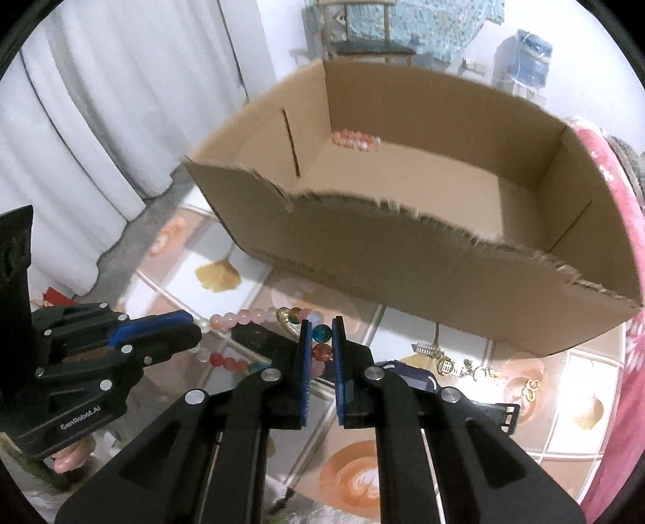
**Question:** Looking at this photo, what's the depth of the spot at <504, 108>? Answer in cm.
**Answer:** About 16.7cm from the camera.

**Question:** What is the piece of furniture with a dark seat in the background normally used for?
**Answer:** Sitting on

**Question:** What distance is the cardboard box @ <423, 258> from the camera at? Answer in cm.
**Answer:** The camera is 10.9cm from the cardboard box @ <423, 258>.

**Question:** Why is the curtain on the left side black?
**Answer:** The curtain on the left is white, not black.

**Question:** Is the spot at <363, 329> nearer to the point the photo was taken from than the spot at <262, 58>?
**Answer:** Yes

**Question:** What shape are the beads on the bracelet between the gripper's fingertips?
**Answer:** Round

